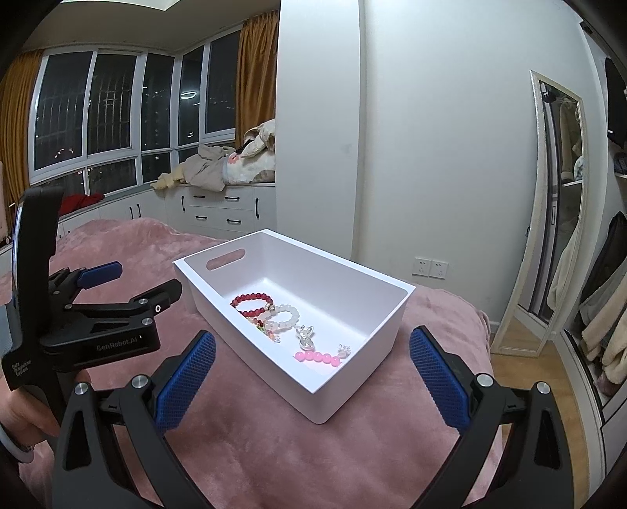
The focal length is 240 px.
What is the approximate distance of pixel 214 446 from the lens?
0.568 ft

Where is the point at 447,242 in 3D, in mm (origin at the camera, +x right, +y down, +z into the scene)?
(632, -86, 1004)

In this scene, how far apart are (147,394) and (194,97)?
299.8cm

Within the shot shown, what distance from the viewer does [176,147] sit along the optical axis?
7.740 feet

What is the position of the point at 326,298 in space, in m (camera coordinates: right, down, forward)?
(0.020, 0.057, 0.365)

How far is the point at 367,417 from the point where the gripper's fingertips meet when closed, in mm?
157

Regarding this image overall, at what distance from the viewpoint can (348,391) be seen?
218 mm

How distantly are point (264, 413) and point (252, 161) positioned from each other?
4.794 ft

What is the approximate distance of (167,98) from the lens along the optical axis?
2.050 m

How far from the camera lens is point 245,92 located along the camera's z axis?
1666 millimetres

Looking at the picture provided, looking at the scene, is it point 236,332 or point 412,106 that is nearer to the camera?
point 236,332

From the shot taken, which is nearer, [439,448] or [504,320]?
[439,448]

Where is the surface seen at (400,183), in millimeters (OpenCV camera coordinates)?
(390, -344, 988)

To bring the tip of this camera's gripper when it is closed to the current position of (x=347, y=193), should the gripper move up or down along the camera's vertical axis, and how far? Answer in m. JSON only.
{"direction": "up", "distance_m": 0.314}

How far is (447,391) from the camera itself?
6.4 cm

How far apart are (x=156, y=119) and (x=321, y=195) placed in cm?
257.5

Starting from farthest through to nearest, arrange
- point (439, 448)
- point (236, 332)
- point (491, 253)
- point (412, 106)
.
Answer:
point (491, 253)
point (412, 106)
point (236, 332)
point (439, 448)

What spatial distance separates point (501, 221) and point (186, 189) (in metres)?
2.131

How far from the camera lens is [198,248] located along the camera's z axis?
2.007 feet

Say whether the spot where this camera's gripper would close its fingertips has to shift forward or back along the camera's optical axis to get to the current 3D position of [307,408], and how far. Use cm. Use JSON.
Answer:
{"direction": "forward", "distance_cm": 7.1}

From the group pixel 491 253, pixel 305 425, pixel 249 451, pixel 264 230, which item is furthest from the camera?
pixel 491 253

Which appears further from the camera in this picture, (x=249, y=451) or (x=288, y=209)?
(x=288, y=209)

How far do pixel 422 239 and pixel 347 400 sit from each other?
97.9 centimetres

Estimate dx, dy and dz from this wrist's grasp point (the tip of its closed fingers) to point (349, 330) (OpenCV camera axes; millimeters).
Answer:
(53, 67, 214)

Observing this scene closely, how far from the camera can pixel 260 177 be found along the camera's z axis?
143.3cm

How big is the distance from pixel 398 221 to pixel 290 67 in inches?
34.12

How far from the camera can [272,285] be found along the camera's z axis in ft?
1.478
